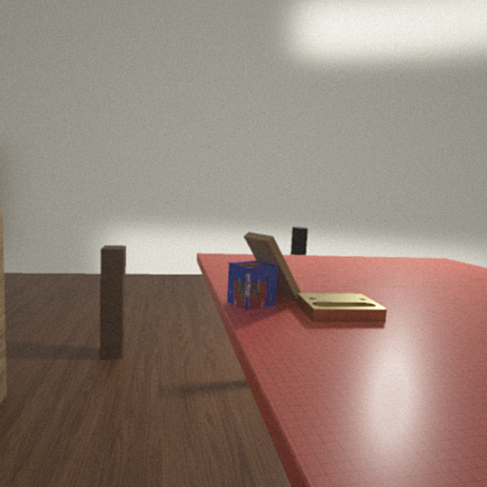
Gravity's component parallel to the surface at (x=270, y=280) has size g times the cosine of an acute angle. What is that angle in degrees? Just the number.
0
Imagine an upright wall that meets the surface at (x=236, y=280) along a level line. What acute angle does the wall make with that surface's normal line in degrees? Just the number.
90
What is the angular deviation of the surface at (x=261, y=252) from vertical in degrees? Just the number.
35
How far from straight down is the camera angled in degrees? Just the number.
83
